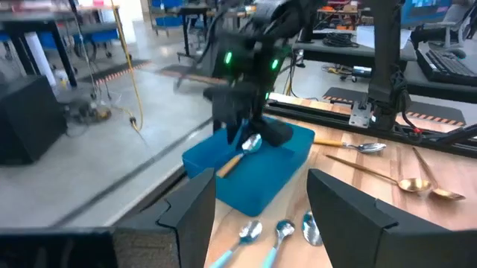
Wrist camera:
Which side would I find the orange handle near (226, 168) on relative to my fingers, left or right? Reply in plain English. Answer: With the gripper as reference, the orange handle near (226, 168) sits to the left.
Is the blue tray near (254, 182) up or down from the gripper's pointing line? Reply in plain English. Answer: In the end effector's frame, the vertical direction toward the blue tray near (254, 182) is down.
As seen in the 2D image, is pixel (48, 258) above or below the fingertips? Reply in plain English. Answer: In the 2D image, pixel (48, 258) is below the fingertips.
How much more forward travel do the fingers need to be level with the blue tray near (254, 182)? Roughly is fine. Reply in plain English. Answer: Along the tool axis, the blue tray near (254, 182) sits beyond the tool tip by 35 centimeters.
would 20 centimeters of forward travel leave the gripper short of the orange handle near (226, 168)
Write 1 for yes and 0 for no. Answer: 1
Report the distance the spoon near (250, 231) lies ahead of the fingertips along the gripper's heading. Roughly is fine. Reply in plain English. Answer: Ignoring sideways offset, the spoon near (250, 231) is ahead of the fingertips along the gripper's axis by 21 centimeters.
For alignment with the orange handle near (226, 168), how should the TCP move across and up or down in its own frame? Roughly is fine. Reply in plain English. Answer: The alignment correction needed for the orange handle near (226, 168) in the gripper's frame is 4 centimeters to the left and 19 centimeters down.
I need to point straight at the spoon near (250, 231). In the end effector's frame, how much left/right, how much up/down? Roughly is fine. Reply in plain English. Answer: In gripper coordinates, pointing the fingers straight at the spoon near (250, 231) calls for a shift of 1 centimeter to the right and 22 centimeters down.
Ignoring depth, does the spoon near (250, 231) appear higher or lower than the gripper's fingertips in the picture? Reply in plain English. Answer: In the picture, the spoon near (250, 231) appears lower than the gripper's fingertips.
